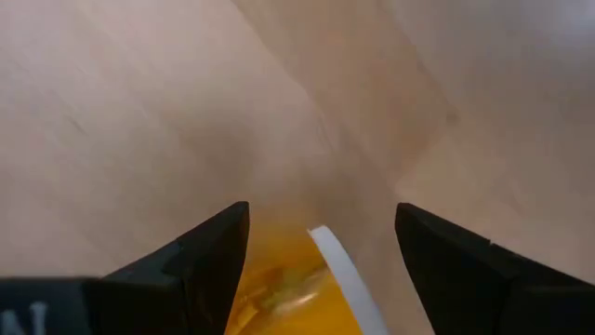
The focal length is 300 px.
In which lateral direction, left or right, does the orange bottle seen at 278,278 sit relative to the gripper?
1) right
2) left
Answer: 2) left
